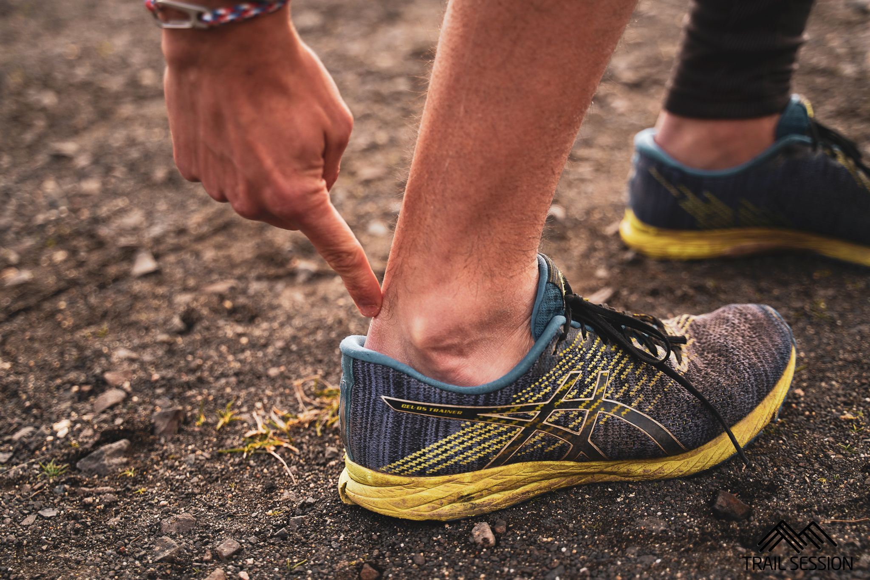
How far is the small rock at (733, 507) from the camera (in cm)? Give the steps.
Endpoints: (715, 501), (750, 515)
True size: about 2.1 cm
Size in the image = sqrt((750 - 715)^2 + (515 - 501)^2) = 38 px
Focal length: about 1230 px
Distance from the camera = focal length * true size / size in the image = 1230 * 2.1 / 38 = 68.0 cm
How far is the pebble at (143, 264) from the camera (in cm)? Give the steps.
Endpoints: (131, 268), (158, 268)
True size: about 2.1 cm
Size in the image = 158 - 131 = 27 px
Distance from the camera = focal length * true size / size in the image = 1230 * 2.1 / 27 = 95.7 cm
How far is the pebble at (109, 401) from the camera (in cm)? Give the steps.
Endpoints: (92, 408), (125, 392)
True size: about 2.4 cm
Size in the image = sqrt((125 - 92)^2 + (408 - 392)^2) = 37 px
Distance from the camera = focal length * true size / size in the image = 1230 * 2.4 / 37 = 79.8 cm
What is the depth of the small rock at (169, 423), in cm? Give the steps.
Endpoints: (150, 420), (183, 420)
True size: about 2.0 cm
Size in the image = 183 - 150 = 33 px
Distance from the camera = focal length * true size / size in the image = 1230 * 2.0 / 33 = 74.5 cm
